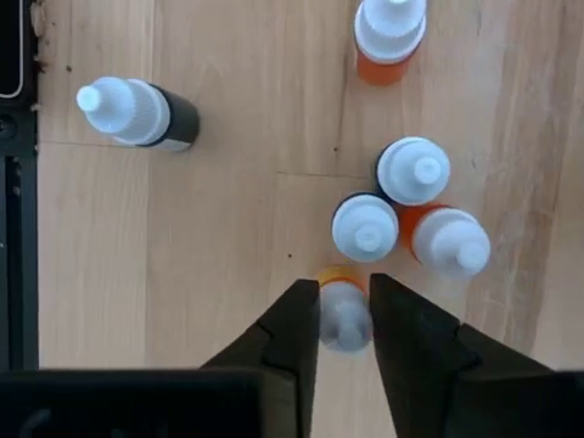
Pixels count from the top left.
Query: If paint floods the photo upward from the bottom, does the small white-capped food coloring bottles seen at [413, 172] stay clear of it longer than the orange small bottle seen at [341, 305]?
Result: Yes.
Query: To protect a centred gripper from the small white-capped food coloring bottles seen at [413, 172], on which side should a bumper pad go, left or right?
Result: Right.
